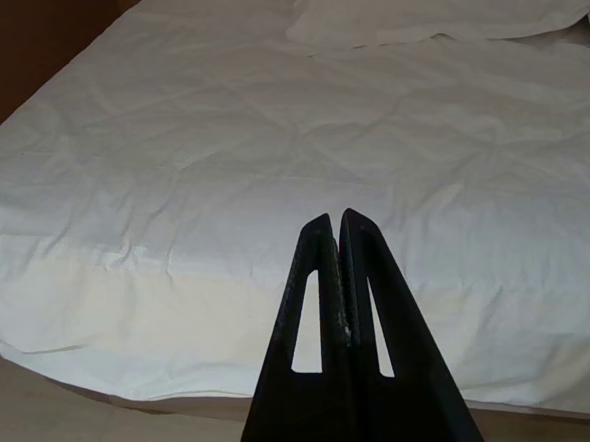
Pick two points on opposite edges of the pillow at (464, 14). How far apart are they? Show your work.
Real size ≈ 58.2 cm
Endpoints: (295, 14), (585, 14)
Size in pixels = 585 - 295 = 290 px
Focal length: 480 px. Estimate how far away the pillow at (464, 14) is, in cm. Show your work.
Distance from the camera = focal length · real size / size in pixels = 480 · 58.2 / 290 = 96.3 cm
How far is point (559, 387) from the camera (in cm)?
61.7
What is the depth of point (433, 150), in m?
0.686
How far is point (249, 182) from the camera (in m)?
0.643
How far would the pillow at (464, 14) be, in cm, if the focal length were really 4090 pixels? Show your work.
Distance from the camera = focal length · real size / size in pixels = 4090 · 58.2 / 290 = 820.8 cm
